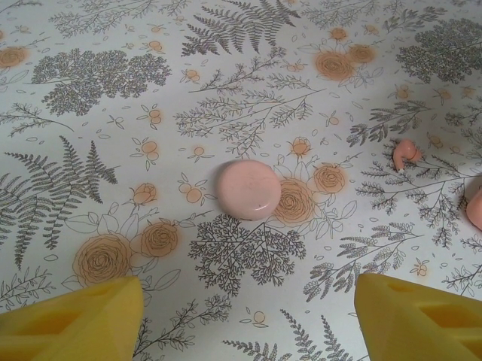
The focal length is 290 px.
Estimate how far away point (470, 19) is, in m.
0.378
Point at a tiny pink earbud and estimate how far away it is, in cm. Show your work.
Position in the image: (405, 150)
Edge pixels: (393, 161), (415, 146)
Apparent size = √((415 − 393)² + (161 − 146)²) = 27 px
Real size ≈ 2.3 cm
Depth = focal length × real size / apparent size = 290 × 2.3 / 27 = 24.7 cm
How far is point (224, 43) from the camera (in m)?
0.322
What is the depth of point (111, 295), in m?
0.078
